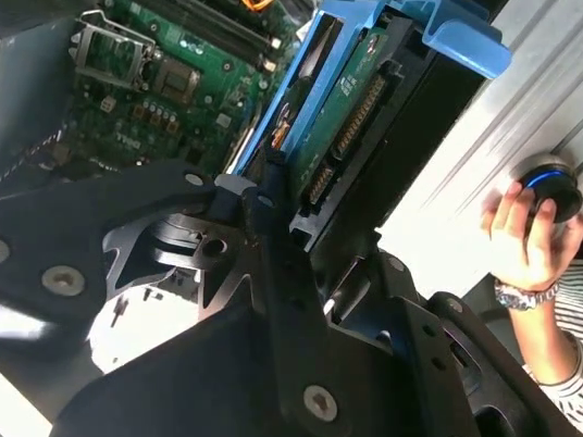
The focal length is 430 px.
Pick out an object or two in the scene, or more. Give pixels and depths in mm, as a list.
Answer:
- disk [368, 108]: 115 mm

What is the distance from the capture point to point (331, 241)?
12.9cm

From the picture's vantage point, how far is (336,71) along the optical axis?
0.146 meters

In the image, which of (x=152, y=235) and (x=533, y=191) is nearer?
(x=152, y=235)

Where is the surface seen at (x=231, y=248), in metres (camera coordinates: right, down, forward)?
(-0.016, 0.008, 0.115)

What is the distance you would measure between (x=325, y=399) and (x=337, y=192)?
0.220 feet

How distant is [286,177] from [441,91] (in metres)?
0.056

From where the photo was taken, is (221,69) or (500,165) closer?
(221,69)

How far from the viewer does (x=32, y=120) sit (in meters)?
0.372

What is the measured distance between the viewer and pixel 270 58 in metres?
0.394

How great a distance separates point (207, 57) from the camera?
0.406 metres

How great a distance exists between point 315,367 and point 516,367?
6.0 centimetres

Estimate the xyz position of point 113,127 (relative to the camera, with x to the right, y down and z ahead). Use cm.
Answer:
(-18.5, -9.5, 44.2)

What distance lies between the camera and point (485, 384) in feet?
0.324

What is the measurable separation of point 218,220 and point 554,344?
654 millimetres

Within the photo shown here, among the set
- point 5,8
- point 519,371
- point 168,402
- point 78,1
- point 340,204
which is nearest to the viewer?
point 168,402

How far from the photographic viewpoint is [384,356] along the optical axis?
89 millimetres

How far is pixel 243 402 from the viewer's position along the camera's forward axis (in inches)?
2.63
